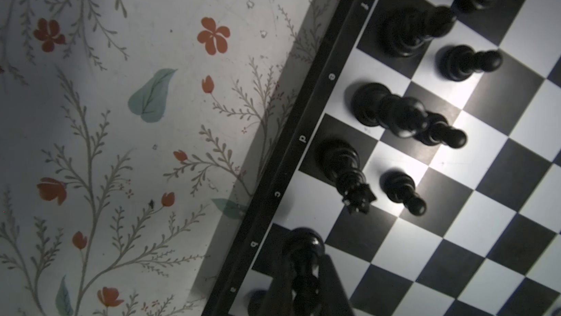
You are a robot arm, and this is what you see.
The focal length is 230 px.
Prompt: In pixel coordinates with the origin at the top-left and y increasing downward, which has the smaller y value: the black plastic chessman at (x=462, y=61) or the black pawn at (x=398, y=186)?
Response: The black plastic chessman.

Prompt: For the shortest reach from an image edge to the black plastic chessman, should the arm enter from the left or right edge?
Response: Right.

